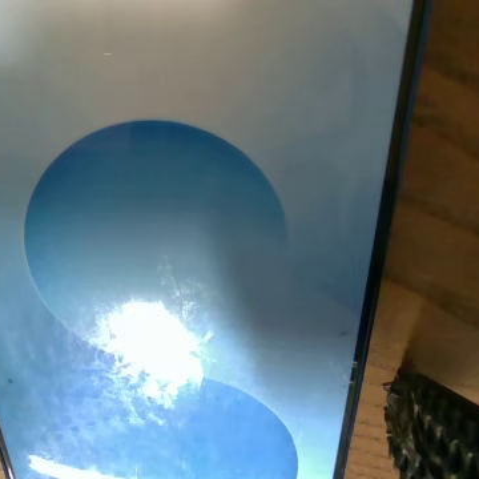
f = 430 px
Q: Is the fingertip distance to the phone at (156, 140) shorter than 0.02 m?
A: no
